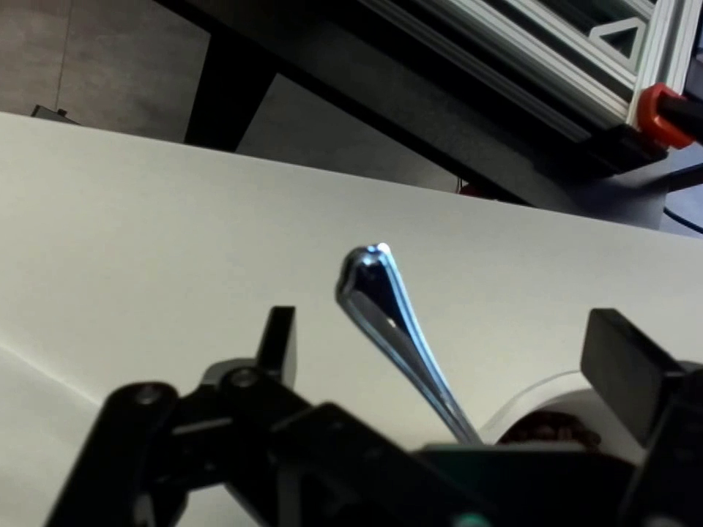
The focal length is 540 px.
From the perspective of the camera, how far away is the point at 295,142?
1.135 meters

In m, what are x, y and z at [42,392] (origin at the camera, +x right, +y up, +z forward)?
(-0.108, -0.045, 0.185)

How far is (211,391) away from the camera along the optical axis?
0.115 m

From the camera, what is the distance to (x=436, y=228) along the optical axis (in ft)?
0.845

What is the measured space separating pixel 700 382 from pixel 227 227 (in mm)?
167

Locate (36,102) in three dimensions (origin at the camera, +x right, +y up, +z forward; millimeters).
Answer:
(-612, 312, 1029)

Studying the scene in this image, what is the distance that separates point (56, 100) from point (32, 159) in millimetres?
1007

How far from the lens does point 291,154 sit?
1.129 metres

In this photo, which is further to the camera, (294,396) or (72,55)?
(72,55)

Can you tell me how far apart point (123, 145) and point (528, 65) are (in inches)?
8.74

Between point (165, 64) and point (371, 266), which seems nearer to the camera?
point (371, 266)

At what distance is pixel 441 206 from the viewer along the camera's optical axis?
26.1 cm

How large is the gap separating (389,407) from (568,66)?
0.219m

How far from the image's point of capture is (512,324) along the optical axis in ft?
0.868

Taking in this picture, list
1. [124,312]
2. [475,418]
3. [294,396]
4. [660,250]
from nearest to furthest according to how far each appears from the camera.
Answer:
[294,396], [124,312], [475,418], [660,250]

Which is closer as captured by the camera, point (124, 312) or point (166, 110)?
point (124, 312)

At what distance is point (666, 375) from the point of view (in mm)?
126

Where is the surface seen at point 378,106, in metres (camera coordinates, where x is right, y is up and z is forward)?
(0.015, 0.089, 0.306)

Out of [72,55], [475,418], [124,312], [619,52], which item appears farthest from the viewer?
[72,55]

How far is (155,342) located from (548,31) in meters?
0.270

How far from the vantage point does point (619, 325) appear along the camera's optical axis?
0.472ft

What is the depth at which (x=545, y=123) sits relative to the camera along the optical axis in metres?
0.337

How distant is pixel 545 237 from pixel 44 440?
24.0 centimetres
